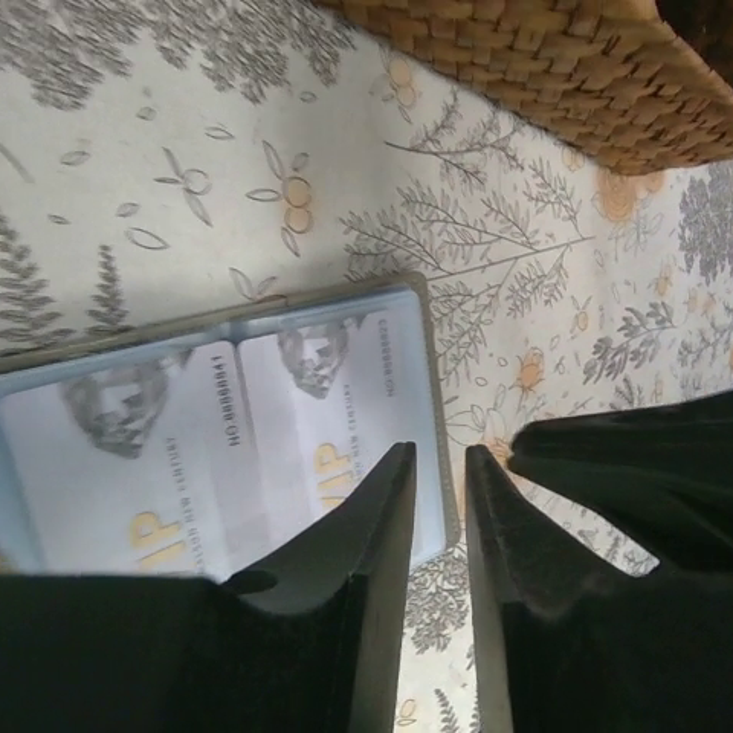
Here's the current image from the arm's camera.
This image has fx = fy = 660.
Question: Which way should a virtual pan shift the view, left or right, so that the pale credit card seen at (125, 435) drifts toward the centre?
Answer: Left.

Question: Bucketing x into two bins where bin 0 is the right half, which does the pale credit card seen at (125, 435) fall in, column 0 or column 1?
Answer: Column 1.

